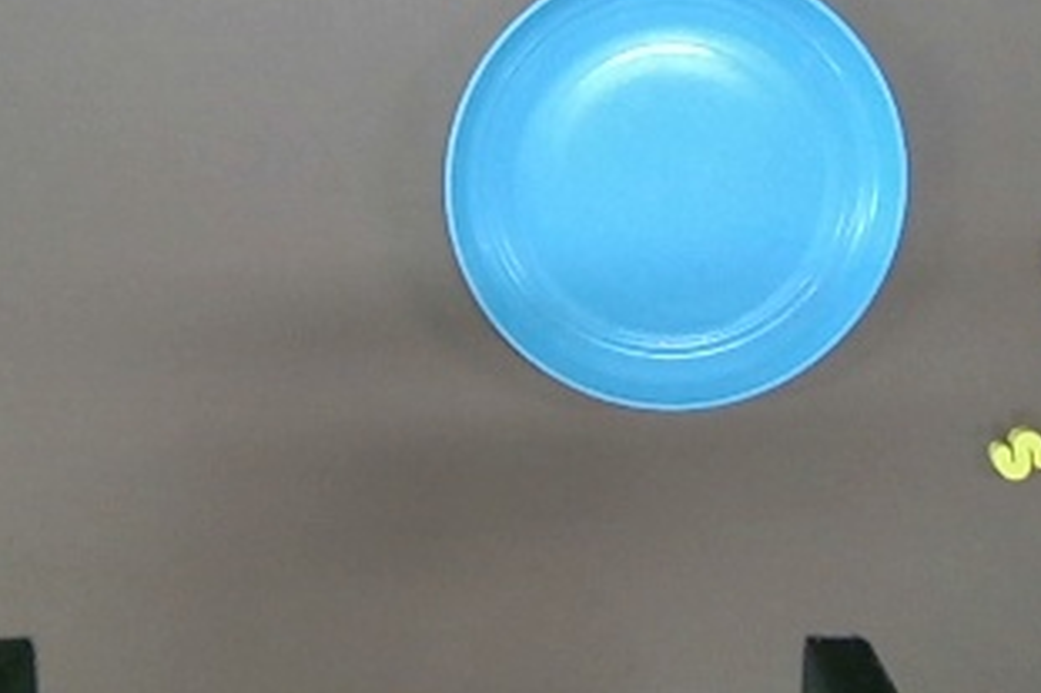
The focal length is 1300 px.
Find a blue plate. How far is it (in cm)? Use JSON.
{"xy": [677, 135], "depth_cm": 57.2}
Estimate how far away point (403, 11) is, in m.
0.573
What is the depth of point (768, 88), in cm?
56.8
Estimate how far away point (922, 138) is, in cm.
57.5
